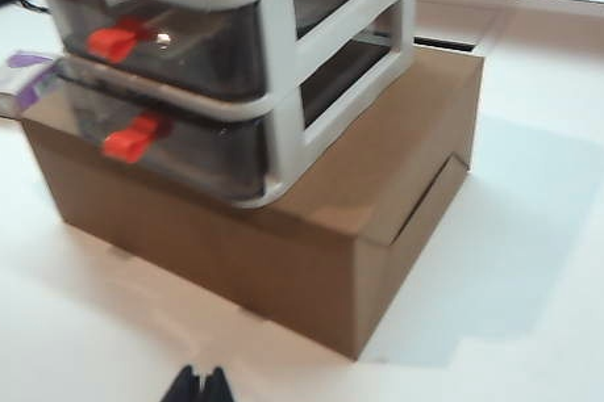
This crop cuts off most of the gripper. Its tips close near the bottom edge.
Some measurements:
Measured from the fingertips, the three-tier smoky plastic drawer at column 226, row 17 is 0.158m away.
